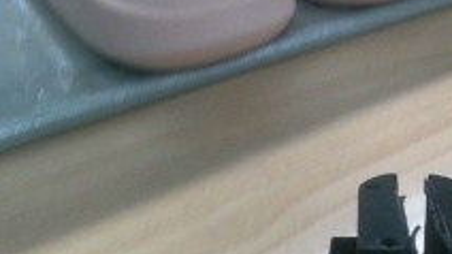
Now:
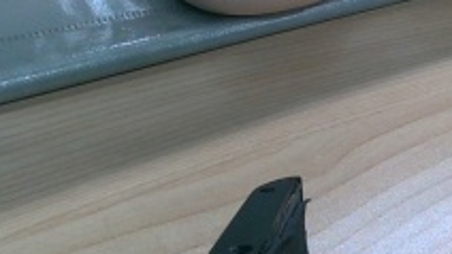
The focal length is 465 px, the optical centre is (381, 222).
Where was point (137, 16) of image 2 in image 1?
[61, 76]
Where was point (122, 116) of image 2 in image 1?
[37, 187]
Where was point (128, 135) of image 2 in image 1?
[43, 208]
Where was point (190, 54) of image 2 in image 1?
[118, 113]
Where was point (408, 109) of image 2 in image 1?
[353, 156]
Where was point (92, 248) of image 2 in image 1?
out of view
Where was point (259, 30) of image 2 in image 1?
[191, 82]
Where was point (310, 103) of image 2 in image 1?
[245, 157]
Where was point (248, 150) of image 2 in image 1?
[174, 215]
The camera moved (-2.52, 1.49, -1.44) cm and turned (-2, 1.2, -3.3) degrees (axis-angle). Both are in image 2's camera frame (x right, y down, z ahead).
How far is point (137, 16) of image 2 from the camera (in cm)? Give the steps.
In image 1: (61, 76)
Lens distortion: small
Corrected for the turn = (61, 76) rotated by (2, -1.2, 3.3) degrees = (52, 37)
Parallax in x = 52 − 137 = -85 px
Pixels from centre = 52 − 381 = -329 px
Depth = (focal length × move right − pixels from centre × move ahead) ÷ parallax = (465 × (-2.52) − (-329) × (-1.44)) ÷ (-85) = (-1171.8 − 473.76) ÷ (-85) = -1645.56 ÷ (-85) = 19.4 cm
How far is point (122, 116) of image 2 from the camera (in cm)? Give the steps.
In image 1: (37, 187)
Lens distortion: small
Corrected for the turn = (37, 187) rotated by (2, -1.2, 3.3) degrees = (23, 149)
Parallax in x = 23 − 122 = -99 px
Pixels from centre = 23 − 381 = -358 px
Depth = (focal length × move right − pixels from centre × move ahead) ÷ parallax = (465 × (-2.52) − (-358) × (-1.44)) ÷ (-99) = (-1171.8 − 515.52) ÷ (-99) = -1687.32 ÷ (-99) = 17.0 cm
